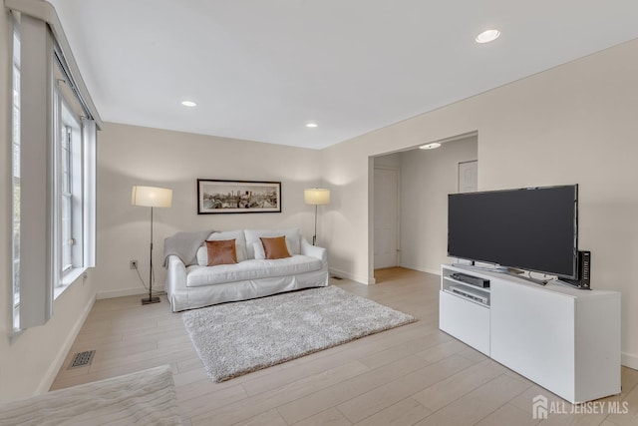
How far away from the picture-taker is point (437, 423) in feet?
5.41

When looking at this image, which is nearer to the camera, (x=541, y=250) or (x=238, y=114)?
(x=541, y=250)

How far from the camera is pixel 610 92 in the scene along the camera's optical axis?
7.24 feet

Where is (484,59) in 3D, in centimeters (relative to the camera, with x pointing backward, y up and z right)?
(-233, 124, 135)

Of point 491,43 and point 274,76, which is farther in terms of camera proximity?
point 274,76

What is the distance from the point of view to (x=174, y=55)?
88.5 inches

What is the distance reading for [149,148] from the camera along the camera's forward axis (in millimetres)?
4215

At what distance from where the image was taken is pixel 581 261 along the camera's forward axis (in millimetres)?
1979

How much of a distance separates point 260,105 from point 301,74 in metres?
0.91

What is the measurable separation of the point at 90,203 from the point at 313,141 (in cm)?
332

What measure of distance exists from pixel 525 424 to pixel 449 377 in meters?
0.51

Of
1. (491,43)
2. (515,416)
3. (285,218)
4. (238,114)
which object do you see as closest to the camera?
(515,416)

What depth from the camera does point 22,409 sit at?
39.4 inches

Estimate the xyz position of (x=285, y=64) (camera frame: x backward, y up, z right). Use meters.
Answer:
(-2.40, 1.24, -0.28)

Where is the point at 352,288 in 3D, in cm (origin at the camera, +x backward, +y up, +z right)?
(-438, -116, 51)

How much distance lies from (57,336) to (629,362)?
4392 millimetres

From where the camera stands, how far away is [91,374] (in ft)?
7.03

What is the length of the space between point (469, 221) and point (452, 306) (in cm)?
83

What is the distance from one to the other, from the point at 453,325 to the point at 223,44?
3105 mm

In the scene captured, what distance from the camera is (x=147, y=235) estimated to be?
421 cm

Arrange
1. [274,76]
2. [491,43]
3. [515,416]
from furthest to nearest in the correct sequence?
[274,76], [491,43], [515,416]

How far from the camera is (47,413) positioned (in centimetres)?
99

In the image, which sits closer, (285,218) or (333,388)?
(333,388)
